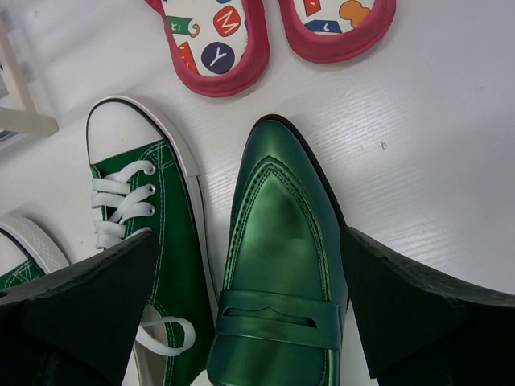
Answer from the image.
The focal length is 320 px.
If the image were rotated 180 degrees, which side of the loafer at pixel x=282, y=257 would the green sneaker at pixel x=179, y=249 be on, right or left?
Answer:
right
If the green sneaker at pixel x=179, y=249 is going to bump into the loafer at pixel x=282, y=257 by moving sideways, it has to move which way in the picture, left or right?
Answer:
right
